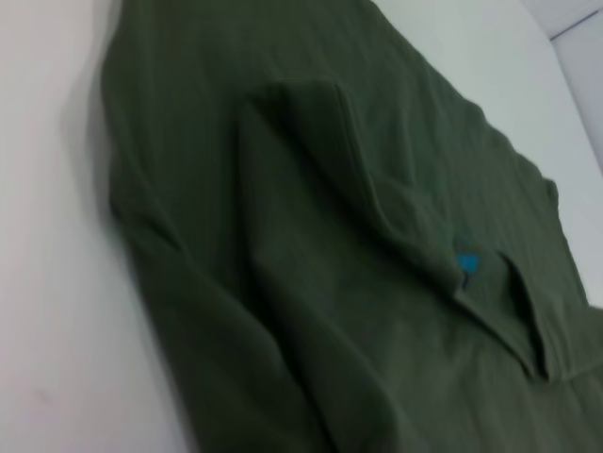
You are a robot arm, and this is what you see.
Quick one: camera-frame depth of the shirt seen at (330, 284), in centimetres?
Somewhere near 25.9 centimetres.

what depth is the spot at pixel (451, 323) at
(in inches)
Roughly 13.0 inches from the viewpoint.

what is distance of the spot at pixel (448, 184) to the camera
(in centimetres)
41.4 centimetres or so.

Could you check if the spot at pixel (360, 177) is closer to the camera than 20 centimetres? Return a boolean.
false

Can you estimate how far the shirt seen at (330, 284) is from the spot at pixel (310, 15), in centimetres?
I'd say 18.8 centimetres.

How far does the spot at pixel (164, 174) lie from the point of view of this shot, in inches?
That's 8.4 inches.

